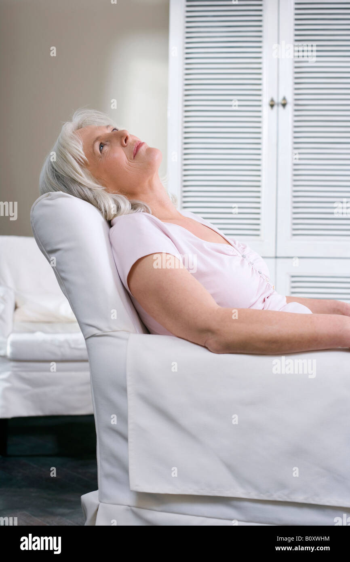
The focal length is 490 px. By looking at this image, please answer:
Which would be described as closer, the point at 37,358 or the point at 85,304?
the point at 85,304

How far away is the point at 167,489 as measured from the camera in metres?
0.83

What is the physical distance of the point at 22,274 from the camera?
8.80 feet

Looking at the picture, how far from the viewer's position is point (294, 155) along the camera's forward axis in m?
2.95

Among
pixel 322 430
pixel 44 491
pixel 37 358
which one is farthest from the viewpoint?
pixel 37 358

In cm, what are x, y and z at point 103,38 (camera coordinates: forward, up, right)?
(331, 164, -49)

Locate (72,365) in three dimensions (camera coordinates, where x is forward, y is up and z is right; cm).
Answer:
(211, -36, -44)

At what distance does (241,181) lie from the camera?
9.82ft

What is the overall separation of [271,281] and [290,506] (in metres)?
2.17

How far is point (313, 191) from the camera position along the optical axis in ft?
9.77

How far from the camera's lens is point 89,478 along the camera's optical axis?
1817mm

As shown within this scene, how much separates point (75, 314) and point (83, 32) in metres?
2.98

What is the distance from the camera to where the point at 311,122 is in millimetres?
2953

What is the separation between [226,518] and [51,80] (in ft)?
10.5

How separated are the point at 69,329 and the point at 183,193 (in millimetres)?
1208

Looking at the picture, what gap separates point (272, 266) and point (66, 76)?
1897mm

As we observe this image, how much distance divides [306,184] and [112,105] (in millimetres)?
1382

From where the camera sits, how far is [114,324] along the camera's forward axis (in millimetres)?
906

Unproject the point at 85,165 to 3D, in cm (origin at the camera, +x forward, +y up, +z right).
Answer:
(121, 29, -22)

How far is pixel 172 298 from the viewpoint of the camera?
0.90 meters

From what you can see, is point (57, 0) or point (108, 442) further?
point (57, 0)

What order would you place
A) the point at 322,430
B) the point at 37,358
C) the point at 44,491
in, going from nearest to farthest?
the point at 322,430, the point at 44,491, the point at 37,358

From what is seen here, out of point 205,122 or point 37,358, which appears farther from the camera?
point 205,122
